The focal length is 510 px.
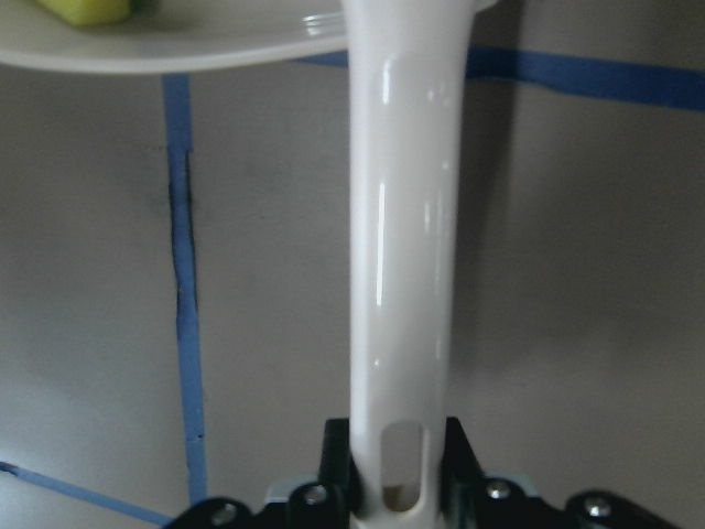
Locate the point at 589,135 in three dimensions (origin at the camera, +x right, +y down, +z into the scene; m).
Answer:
(0.066, -0.037, 0.143)

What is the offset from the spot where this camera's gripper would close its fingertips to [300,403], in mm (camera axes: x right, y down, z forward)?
(-34, -1, 49)

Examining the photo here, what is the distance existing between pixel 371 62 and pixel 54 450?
26.0 cm

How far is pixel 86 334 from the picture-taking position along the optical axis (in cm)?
22.3

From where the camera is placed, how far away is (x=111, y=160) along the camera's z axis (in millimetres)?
186

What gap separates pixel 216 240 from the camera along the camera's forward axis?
18.8cm

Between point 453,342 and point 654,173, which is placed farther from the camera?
point 453,342

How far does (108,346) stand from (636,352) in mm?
207

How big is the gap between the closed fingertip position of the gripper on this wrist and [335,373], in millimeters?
46

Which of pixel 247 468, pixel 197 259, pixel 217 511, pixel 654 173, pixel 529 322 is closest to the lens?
pixel 217 511

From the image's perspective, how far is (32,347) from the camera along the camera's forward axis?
235 mm

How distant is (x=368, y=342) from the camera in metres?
0.121

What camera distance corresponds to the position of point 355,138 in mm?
115

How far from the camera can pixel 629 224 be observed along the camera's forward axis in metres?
0.151

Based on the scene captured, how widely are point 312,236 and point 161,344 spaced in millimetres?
87

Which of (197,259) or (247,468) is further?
(247,468)

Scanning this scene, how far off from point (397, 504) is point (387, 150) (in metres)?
0.086

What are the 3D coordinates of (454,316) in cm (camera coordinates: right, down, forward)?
(3.5, 1.8, 17.7)

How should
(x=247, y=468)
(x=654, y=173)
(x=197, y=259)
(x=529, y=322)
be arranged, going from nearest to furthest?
(x=654, y=173), (x=529, y=322), (x=197, y=259), (x=247, y=468)

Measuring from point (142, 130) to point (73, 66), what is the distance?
2.8cm

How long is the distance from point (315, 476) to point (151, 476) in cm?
16.5

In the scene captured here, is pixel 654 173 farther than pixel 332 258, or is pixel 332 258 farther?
pixel 332 258

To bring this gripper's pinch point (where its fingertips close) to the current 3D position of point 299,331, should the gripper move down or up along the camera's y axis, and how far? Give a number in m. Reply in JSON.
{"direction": "up", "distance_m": 0.033}

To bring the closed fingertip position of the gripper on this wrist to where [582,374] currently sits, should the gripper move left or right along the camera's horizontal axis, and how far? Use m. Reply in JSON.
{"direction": "right", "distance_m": 0.065}

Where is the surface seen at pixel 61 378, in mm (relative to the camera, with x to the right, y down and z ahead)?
(-137, 53, 238)

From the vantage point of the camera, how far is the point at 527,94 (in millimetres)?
143

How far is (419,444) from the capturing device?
0.414 ft
